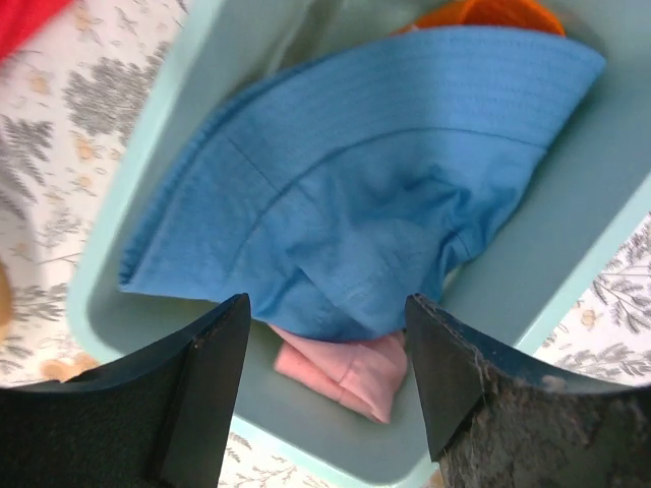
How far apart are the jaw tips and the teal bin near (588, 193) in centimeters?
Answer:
14.4
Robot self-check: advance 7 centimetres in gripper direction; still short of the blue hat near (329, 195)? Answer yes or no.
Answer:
Yes.
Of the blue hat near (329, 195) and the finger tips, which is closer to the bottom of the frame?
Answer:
The finger tips.
